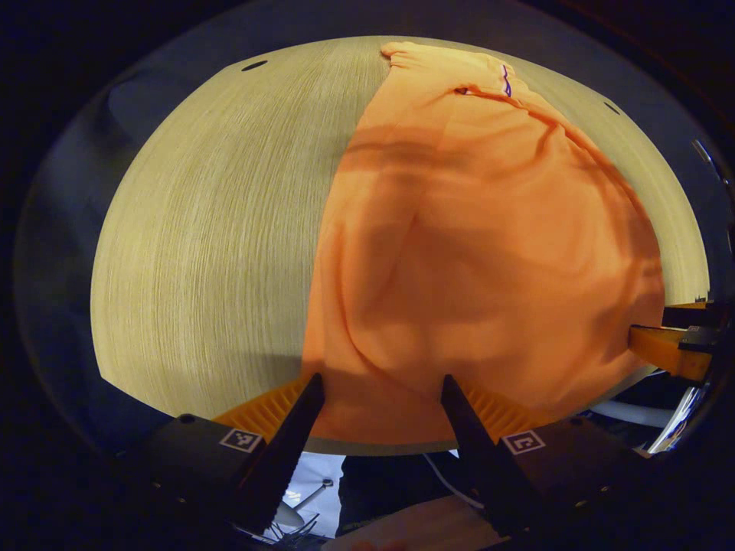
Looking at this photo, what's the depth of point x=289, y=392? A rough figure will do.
12 centimetres

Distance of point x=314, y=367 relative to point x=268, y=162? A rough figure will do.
20 centimetres

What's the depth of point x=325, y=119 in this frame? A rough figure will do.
20 centimetres

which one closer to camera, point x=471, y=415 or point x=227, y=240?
point x=471, y=415

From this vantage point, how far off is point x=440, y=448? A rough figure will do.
14 centimetres

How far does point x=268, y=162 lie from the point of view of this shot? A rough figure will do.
19 centimetres

